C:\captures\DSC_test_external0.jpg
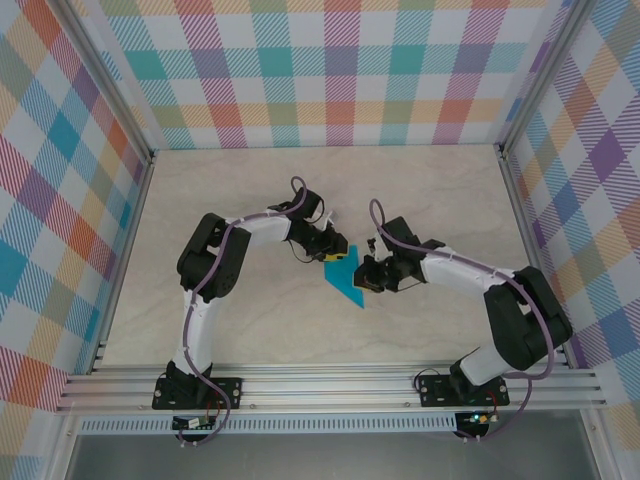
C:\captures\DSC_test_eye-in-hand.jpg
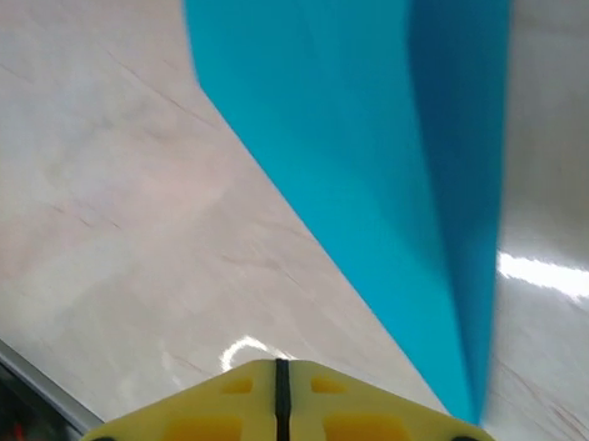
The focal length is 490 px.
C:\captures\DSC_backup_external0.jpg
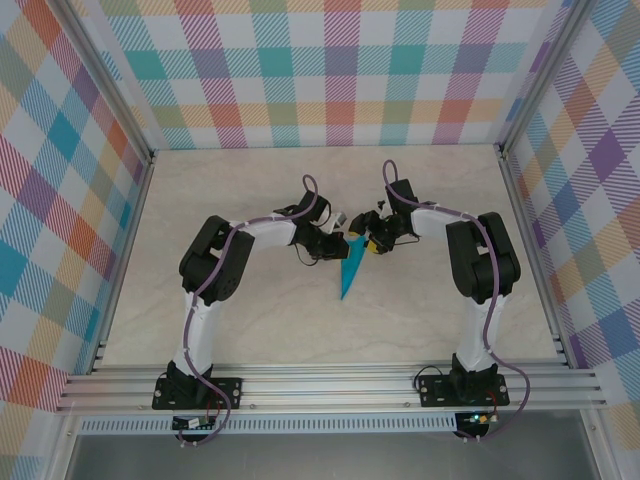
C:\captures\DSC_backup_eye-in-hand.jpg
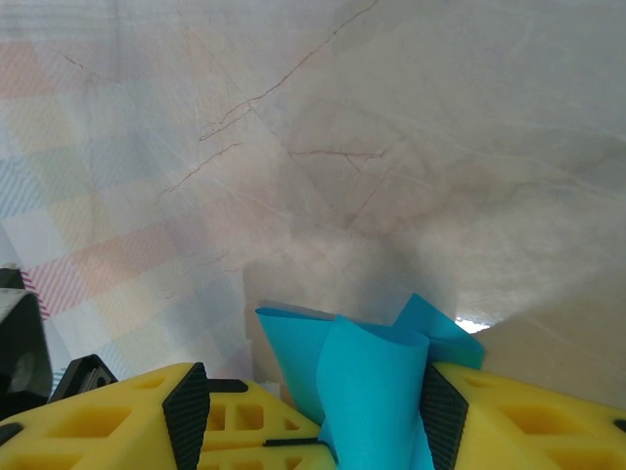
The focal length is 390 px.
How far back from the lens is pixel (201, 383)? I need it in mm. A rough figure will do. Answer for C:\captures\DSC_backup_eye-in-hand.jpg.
89 mm.
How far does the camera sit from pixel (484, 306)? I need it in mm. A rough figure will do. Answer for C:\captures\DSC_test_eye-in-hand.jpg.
124 mm.
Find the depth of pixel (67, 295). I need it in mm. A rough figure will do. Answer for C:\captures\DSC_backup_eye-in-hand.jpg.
402 mm.
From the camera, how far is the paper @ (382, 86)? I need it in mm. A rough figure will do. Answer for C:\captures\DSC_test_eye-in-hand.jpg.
120 mm.
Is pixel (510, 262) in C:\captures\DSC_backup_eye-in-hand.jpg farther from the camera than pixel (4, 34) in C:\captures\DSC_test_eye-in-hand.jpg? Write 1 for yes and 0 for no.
0
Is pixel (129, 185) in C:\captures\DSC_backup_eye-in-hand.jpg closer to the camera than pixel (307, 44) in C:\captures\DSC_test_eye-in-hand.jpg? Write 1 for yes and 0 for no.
0
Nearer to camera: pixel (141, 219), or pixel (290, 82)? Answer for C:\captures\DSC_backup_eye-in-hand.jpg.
Pixel (290, 82).
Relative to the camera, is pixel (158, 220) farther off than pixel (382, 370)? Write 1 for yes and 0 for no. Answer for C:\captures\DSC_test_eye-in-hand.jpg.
1
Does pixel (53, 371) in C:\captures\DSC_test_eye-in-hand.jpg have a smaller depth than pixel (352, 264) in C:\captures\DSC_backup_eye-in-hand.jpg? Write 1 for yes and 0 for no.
0
